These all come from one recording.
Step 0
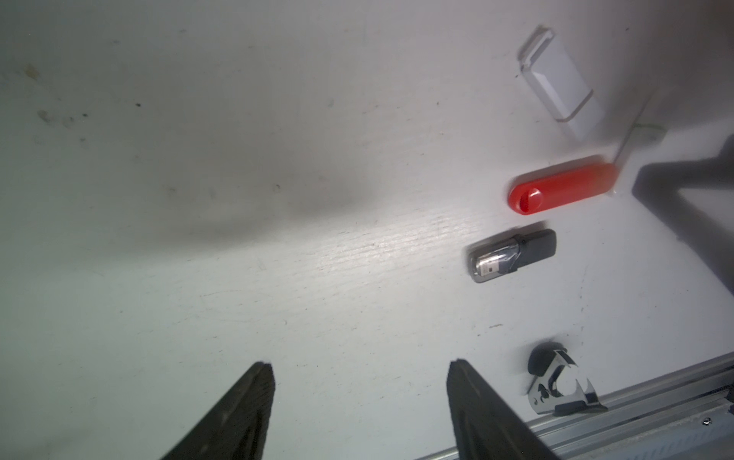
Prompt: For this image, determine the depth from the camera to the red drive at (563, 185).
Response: 14.4 centimeters

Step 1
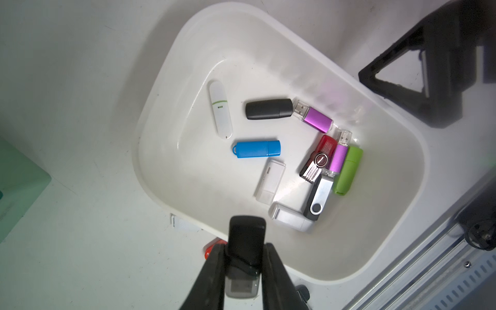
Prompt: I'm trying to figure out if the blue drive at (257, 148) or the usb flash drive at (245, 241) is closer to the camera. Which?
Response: the usb flash drive

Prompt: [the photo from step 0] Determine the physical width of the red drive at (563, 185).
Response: 1.8 centimeters

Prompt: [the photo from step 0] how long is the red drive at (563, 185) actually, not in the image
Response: 6.9 centimeters

